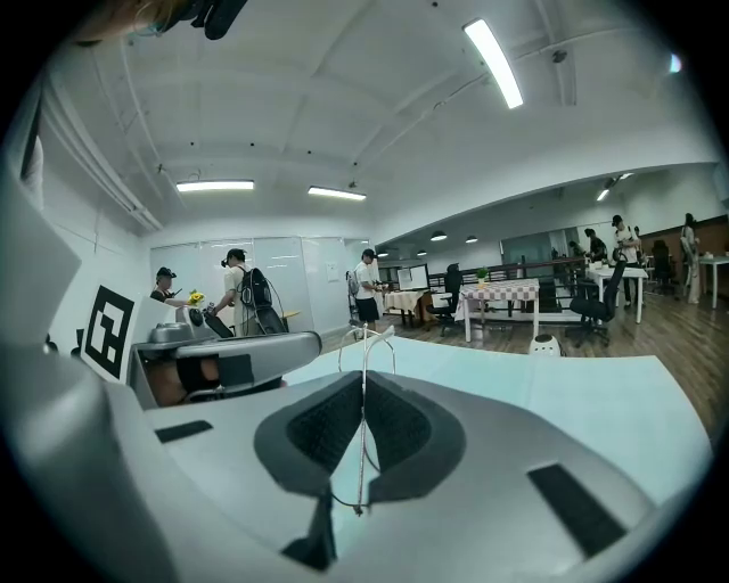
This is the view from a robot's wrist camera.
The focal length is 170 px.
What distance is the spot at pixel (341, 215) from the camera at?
about 4.38 m

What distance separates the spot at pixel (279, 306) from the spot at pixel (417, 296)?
about 2.77 m

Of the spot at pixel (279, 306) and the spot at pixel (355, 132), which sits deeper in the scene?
the spot at pixel (279, 306)

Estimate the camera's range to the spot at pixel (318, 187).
about 2.68 m

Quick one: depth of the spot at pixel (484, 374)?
about 0.41 m

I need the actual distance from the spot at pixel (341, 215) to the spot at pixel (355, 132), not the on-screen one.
about 2.20 m

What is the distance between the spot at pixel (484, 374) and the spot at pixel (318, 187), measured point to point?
about 3.25 m

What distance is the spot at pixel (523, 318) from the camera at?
about 2.24 m

